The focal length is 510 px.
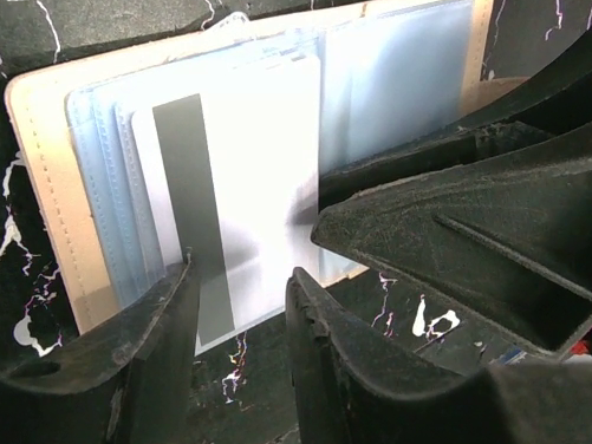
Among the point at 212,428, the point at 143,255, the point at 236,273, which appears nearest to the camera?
the point at 143,255

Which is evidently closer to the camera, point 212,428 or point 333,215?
point 333,215

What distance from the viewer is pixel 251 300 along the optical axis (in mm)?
171

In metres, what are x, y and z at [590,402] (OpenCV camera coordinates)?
(0.019, 0.011, 0.034)

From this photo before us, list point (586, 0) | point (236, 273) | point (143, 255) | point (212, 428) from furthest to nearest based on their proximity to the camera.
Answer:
point (586, 0) → point (212, 428) → point (236, 273) → point (143, 255)

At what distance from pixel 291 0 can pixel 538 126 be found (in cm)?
8.5

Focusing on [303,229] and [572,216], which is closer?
[572,216]

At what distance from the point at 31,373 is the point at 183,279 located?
0.188ft

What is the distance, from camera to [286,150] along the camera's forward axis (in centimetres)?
15.2

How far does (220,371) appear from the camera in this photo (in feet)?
0.635

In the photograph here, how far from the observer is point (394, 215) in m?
0.152

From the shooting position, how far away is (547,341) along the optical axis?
15.9cm

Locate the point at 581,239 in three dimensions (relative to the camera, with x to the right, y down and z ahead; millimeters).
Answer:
(81, 5, 153)

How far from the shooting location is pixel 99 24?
113mm

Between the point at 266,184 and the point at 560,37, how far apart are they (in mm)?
160

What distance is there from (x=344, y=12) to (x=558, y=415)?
137 millimetres

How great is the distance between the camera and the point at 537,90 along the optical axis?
165 mm

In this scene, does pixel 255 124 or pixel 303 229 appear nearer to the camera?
pixel 255 124

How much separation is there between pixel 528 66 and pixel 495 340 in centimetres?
19.0

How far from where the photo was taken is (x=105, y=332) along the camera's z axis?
89mm

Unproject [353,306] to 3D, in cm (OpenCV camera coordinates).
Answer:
(2.5, 3.7, 22.8)

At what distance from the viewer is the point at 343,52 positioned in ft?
0.500

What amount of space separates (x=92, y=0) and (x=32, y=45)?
0.055 feet
